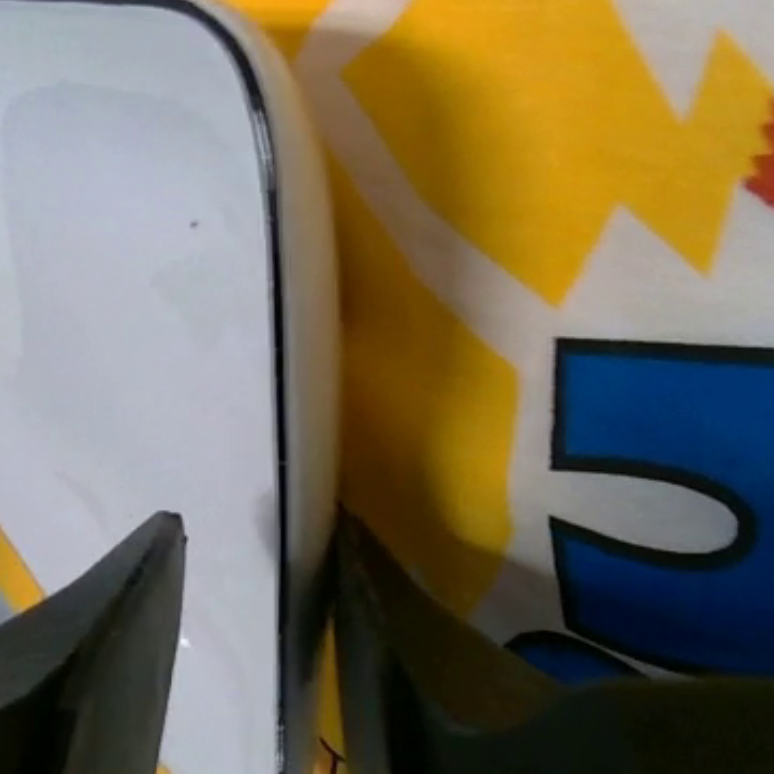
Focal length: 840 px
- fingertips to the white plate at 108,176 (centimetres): 8
